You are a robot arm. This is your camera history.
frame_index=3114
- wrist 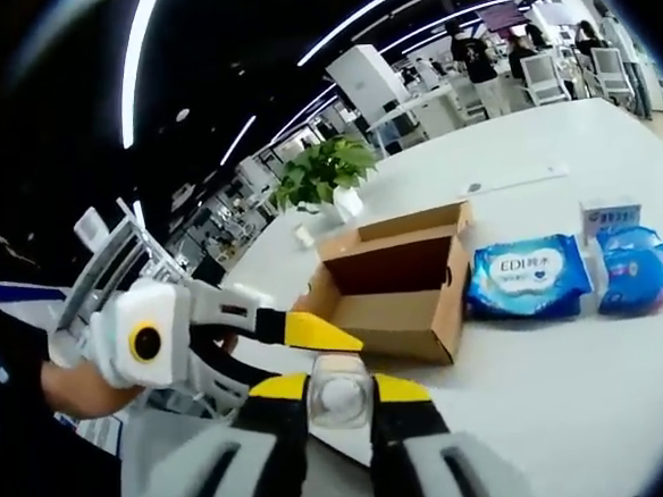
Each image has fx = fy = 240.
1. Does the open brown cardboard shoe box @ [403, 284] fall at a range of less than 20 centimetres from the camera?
Nope.
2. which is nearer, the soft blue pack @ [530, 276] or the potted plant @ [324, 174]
soft blue pack
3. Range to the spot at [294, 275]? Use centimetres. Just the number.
79.9
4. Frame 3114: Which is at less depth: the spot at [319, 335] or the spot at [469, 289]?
spot at [319, 335]
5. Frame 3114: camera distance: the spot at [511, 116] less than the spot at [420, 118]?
Yep.
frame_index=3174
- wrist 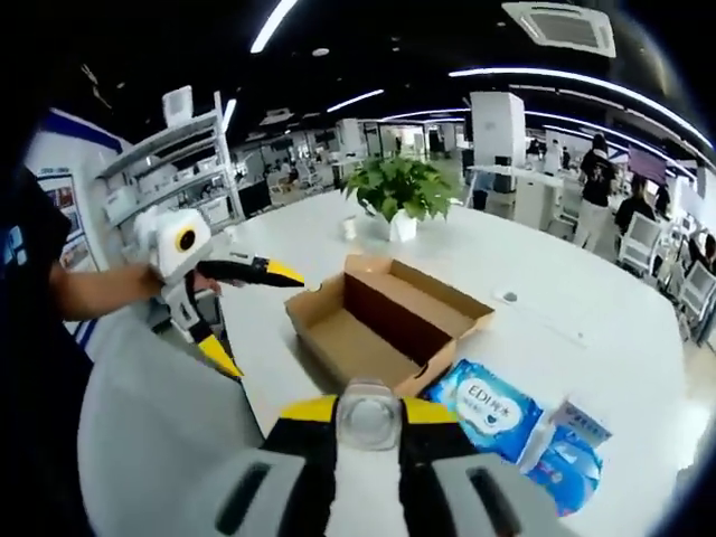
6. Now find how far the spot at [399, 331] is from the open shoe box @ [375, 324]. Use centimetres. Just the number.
7.3
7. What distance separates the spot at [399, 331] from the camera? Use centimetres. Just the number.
42.5
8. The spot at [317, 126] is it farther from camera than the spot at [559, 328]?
Yep.
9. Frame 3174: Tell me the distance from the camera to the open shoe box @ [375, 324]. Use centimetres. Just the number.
48.4
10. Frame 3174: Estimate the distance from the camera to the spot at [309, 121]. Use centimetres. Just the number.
513.1
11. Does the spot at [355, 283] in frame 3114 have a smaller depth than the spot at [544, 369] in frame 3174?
Nope.
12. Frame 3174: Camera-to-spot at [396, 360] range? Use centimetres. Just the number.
41.1
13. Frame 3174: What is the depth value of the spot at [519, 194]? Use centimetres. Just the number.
249.7
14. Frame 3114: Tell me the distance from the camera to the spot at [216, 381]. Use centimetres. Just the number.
14.0
